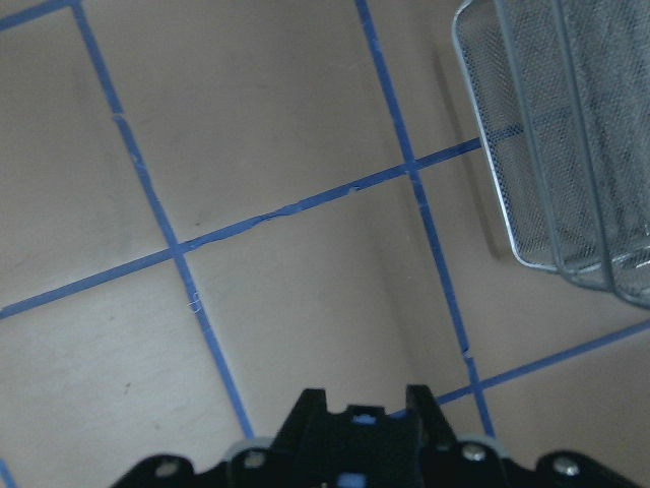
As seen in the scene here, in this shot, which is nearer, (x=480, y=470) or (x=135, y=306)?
(x=480, y=470)

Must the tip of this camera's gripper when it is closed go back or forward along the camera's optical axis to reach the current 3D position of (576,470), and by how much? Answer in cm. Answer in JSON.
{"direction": "back", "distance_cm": 5.8}

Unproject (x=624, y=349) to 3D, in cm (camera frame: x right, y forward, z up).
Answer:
(31.4, 49.7, -11.1)

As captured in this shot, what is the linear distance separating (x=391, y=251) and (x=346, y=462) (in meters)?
0.361

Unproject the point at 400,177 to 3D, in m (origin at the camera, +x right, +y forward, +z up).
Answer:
(0.070, 0.452, 0.064)

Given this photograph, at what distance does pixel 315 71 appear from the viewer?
16.96 inches

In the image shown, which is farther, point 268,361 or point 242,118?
point 268,361

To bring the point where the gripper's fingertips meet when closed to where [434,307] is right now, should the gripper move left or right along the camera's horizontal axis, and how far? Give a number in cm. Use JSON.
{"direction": "right", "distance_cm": 9.6}

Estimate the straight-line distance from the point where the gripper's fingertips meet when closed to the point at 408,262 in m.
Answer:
0.317

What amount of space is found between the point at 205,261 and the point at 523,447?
391mm

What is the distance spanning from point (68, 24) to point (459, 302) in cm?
44.4

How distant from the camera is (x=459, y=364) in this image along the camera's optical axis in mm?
488

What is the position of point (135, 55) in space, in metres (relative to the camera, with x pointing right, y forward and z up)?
(-0.170, 0.419, 0.168)

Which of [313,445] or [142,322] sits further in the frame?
[142,322]

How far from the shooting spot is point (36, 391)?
466mm

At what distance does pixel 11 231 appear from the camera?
43.8 cm

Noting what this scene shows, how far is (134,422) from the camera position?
1.567ft

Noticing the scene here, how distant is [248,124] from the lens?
1.428 feet

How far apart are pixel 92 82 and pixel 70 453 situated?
36.6cm

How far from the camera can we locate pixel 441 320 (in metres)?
0.479

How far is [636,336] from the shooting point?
49.5 cm

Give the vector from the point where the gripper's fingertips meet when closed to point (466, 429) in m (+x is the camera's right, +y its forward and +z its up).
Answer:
(0.136, 0.341, -0.139)

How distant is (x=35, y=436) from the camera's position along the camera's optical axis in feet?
1.554

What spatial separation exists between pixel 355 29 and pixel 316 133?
0.098m

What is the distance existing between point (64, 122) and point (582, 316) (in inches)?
21.18
